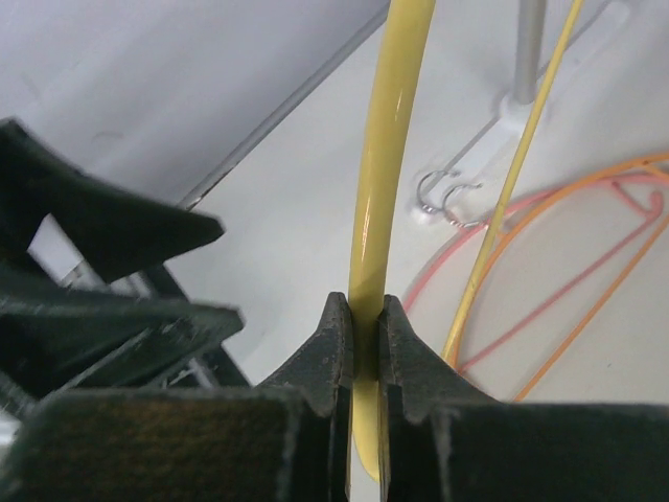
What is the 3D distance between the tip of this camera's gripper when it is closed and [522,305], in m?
0.363

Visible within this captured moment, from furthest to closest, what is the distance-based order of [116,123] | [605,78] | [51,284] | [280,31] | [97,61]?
[280,31] → [116,123] → [97,61] → [605,78] → [51,284]

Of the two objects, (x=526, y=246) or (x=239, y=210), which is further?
(x=239, y=210)

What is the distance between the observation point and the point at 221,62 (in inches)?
25.46

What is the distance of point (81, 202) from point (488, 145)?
426 mm

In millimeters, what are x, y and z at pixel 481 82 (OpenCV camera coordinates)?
(194, -222, 576)

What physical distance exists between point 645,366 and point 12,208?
19.39 inches

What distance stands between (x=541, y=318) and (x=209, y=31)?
0.547 meters

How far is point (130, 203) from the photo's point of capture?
0.864 feet

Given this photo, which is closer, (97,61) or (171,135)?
(97,61)

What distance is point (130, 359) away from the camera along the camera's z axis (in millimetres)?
195

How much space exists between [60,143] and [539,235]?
589 millimetres

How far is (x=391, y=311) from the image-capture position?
0.401 ft

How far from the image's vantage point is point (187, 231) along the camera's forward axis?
0.925 ft

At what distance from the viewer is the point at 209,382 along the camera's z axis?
0.563m

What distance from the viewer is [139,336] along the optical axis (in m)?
0.192

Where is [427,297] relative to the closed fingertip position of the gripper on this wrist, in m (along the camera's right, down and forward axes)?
(0.093, 0.035, 0.351)

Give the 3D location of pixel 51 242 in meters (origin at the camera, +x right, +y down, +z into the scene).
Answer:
(-0.399, -0.013, 0.673)

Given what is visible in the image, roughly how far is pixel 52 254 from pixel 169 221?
1.687ft

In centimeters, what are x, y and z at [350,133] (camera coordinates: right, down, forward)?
(2.4, -16.2, 62.3)

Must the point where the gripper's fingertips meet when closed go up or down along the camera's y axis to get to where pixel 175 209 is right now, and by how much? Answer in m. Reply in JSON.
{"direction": "up", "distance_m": 0.041}

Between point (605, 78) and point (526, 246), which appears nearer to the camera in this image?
point (526, 246)

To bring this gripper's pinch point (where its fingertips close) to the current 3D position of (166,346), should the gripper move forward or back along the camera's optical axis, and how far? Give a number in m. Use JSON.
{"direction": "forward", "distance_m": 0.049}

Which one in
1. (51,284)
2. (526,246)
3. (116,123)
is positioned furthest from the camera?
(116,123)

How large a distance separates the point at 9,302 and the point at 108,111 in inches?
20.21

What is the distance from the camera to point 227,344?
57.5 cm

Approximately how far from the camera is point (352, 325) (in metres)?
0.117
